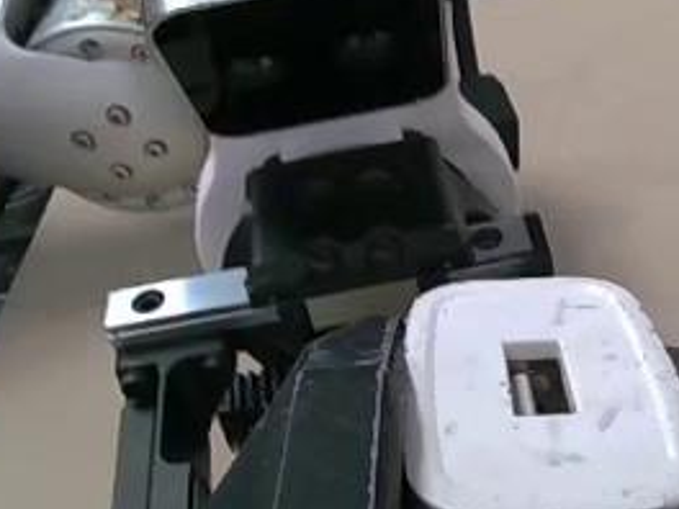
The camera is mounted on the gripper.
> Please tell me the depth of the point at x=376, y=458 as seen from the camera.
~2.7 in
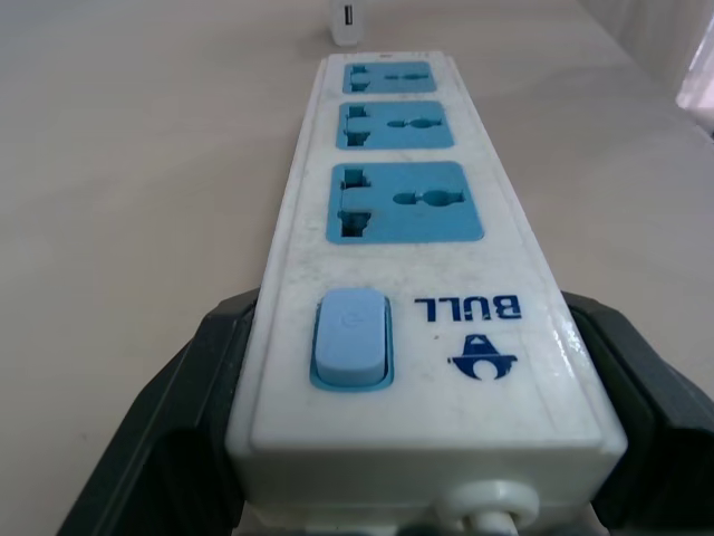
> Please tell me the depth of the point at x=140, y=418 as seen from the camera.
~2.4 in
